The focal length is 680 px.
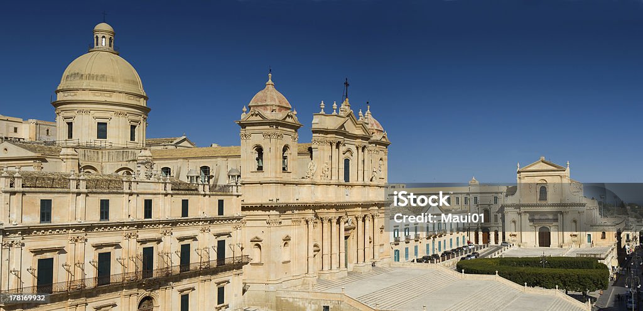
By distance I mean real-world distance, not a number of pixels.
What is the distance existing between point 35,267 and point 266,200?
19153 mm

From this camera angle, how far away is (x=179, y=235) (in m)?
41.5

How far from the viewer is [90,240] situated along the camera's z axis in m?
35.2

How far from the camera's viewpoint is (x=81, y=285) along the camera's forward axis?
34.2 metres

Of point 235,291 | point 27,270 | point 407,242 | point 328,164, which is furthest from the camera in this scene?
point 407,242

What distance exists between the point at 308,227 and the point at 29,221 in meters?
24.3

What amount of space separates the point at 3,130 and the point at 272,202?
104ft

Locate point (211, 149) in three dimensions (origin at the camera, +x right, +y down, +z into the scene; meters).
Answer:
(-9.04, -0.52, 55.72)

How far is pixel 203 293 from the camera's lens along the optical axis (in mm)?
43094

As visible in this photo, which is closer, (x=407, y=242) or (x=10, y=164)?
(x=10, y=164)

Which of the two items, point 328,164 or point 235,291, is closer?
point 235,291

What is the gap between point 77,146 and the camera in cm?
5488

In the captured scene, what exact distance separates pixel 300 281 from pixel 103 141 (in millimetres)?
20067

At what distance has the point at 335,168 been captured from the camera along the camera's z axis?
55.5 meters

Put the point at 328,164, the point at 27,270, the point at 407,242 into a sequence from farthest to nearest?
the point at 407,242 > the point at 328,164 > the point at 27,270

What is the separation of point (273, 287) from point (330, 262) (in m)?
8.21

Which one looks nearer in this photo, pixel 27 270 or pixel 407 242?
pixel 27 270

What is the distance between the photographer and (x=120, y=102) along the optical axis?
56.2 m

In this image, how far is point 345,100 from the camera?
6053cm

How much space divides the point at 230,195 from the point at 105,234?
39.8 feet

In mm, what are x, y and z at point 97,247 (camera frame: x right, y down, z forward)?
(-11818, 4826, 35562)

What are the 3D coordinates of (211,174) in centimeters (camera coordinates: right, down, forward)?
(-882, 152, 5438)

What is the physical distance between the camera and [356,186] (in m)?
59.9
